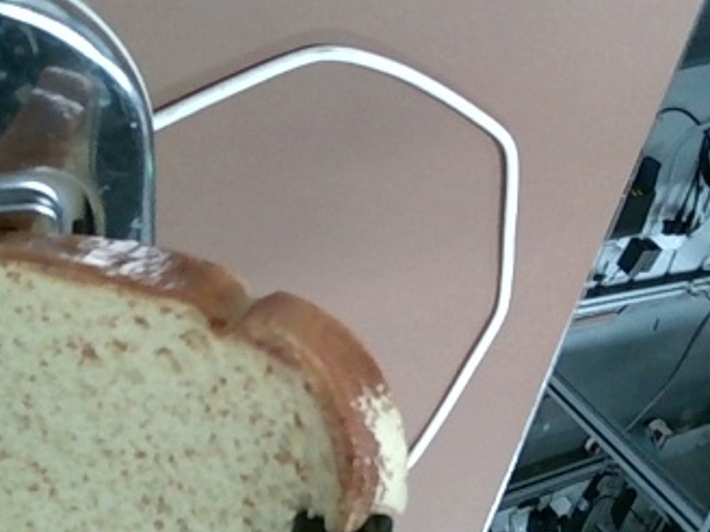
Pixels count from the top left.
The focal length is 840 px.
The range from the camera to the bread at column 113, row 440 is 16.9 cm.
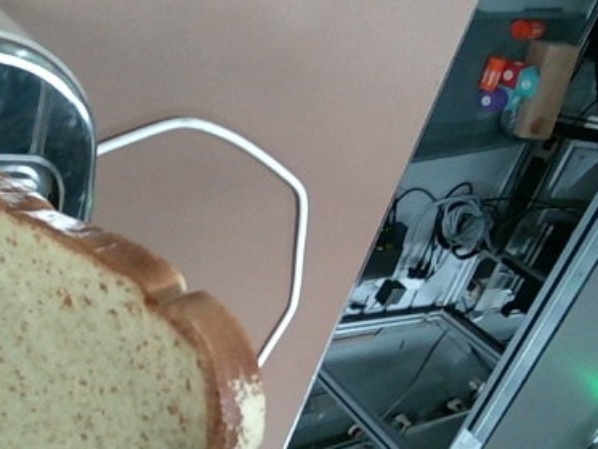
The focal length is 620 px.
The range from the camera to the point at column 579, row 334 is 125.6 cm.
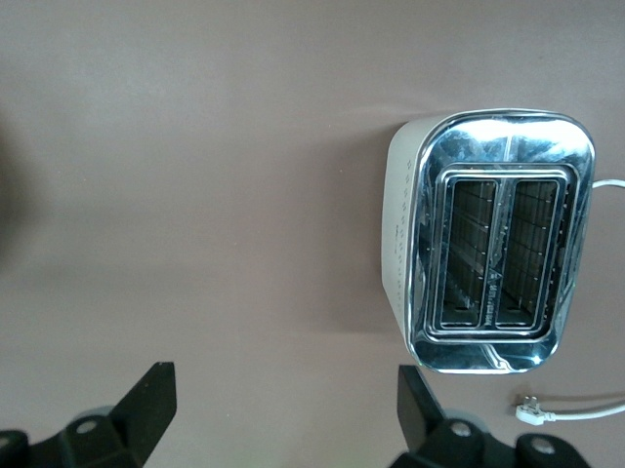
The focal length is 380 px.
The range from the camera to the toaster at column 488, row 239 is 33.3 cm.
